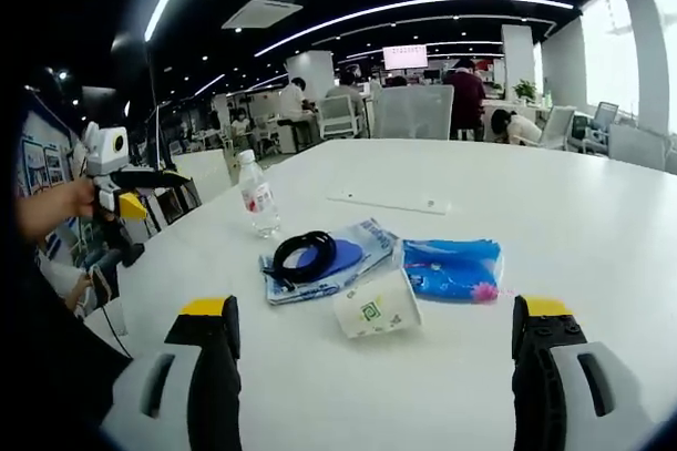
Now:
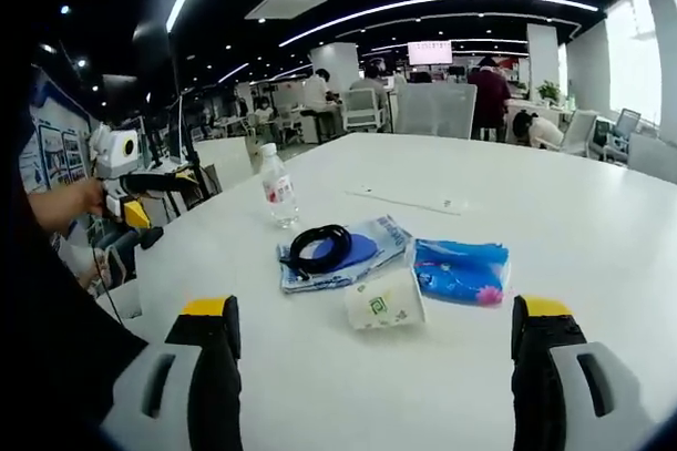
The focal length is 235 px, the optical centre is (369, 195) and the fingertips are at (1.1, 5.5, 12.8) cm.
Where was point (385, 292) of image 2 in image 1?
[376, 297]
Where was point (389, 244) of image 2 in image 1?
[375, 247]
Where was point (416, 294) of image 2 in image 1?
[409, 297]
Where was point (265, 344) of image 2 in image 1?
[254, 359]
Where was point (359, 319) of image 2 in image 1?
[352, 327]
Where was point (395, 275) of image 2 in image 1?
[385, 279]
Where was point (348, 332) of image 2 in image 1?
[341, 341]
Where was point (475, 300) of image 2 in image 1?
[470, 298]
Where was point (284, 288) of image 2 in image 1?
[269, 300]
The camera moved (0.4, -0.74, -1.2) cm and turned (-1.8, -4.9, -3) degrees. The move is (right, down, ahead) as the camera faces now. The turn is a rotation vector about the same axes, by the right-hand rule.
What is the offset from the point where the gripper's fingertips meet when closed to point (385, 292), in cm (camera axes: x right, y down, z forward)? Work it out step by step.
In image 1: (376, 297)
Lens distortion: small
Without the rotation = (376, 297) rotated by (1.8, 4.9, 3) degrees = (391, 290)
Disparity in x = 391 - 385 = 6 px, too small to triangulate
Depth ≈ 23.9 cm
Right of the camera ≈ 1.8 cm
Down from the camera ≈ 10.5 cm
Offset = (right, down, depth) - fingertips = (1.8, 10.5, 23.9) - (1.1, 5.5, 12.8) = (0.7, 5.0, 11.1) cm
Between the fingers? no
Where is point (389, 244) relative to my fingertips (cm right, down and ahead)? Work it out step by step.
In image 1: (375, 247)
Lens distortion: small
Without the rotation = (375, 247) rotated by (1.8, 4.9, 3) degrees = (393, 240)
Disparity in x = 393 - 389 = 4 px, too small to triangulate
Depth ≈ 38.7 cm
Right of the camera ≈ 3.4 cm
Down from the camera ≈ 8.2 cm
Offset = (right, down, depth) - fingertips = (3.4, 8.2, 38.7) - (1.1, 5.5, 12.8) = (2.3, 2.7, 25.9) cm
Between the fingers? no
